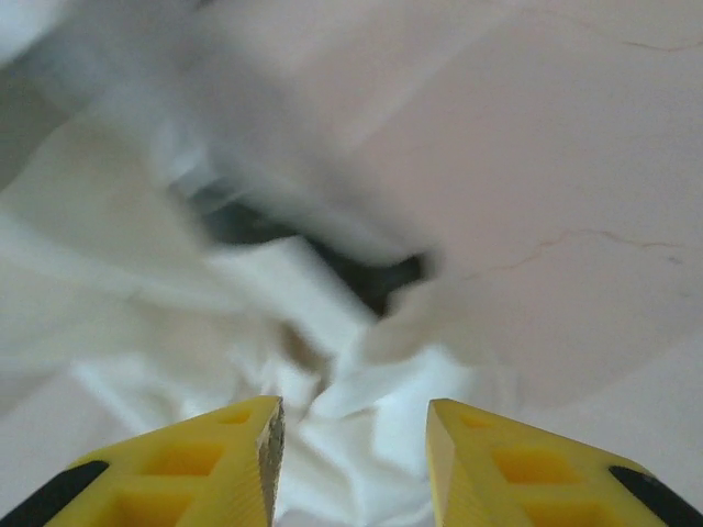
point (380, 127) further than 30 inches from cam no
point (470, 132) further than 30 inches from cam no
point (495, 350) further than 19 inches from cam no
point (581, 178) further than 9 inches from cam yes
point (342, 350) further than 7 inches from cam yes
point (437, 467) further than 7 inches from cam no
